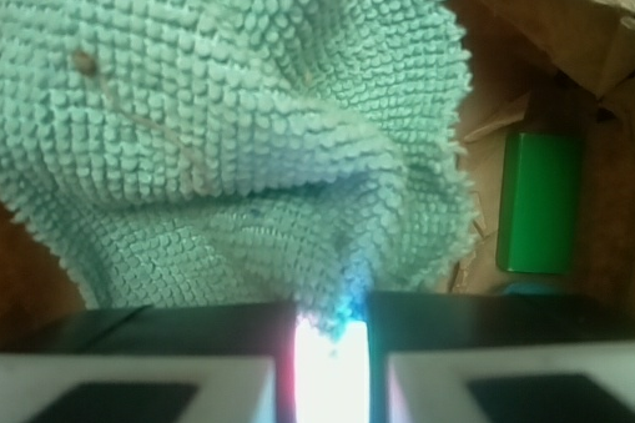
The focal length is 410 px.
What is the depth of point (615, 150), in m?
0.176
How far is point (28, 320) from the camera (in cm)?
18.0
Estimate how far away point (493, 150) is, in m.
0.192
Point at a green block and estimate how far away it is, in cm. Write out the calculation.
Location: (540, 201)
Edges: (533, 275), (545, 133)
Apparent span = sqrt((545 - 533)**2 + (275 - 133)**2) = 143 px
True span ~ 6.4 cm
Distance = focal length * true span / apparent span = 410 * 6.4 / 143 = 18.3 cm
